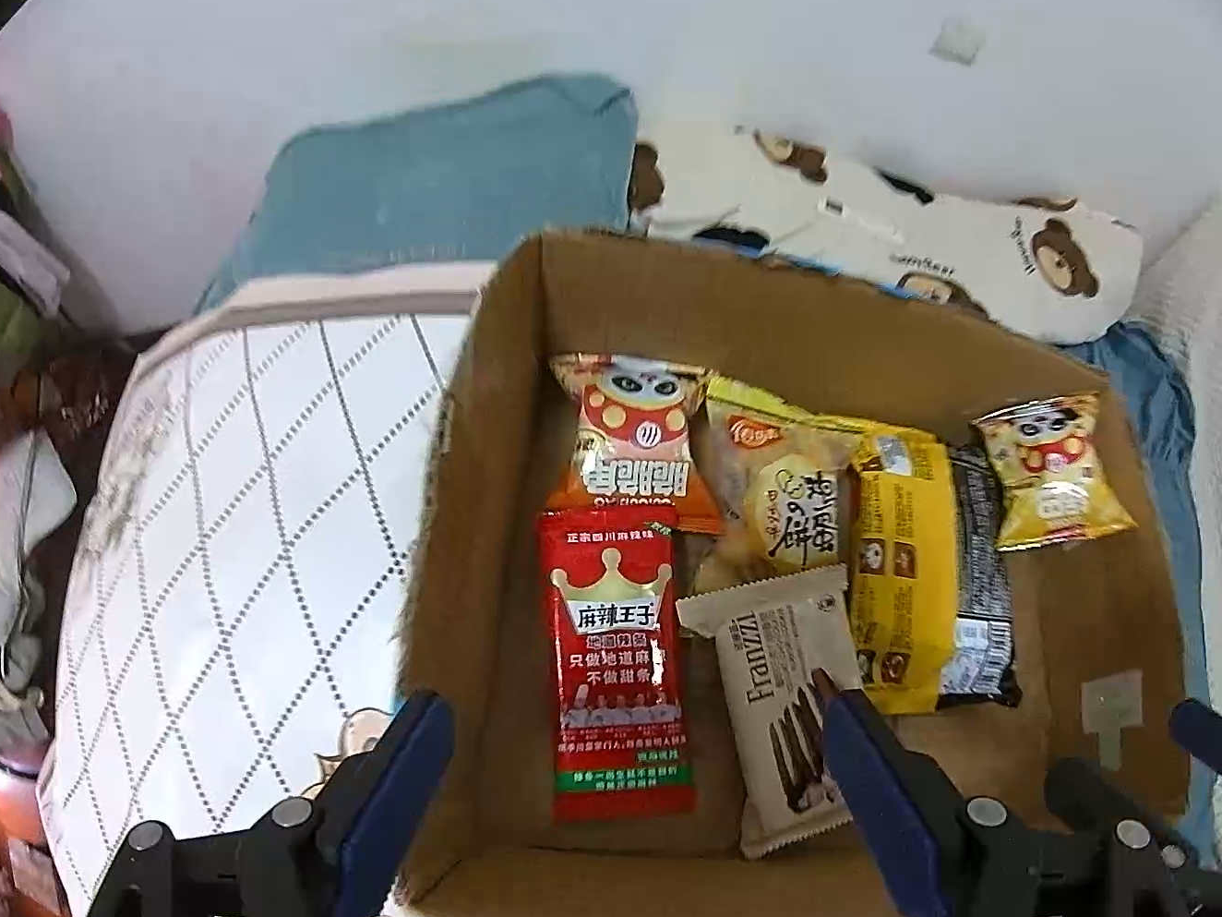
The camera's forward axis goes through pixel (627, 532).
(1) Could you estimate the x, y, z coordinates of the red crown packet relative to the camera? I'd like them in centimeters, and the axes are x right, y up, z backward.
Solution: (-0.7, -5.2, -23.3)
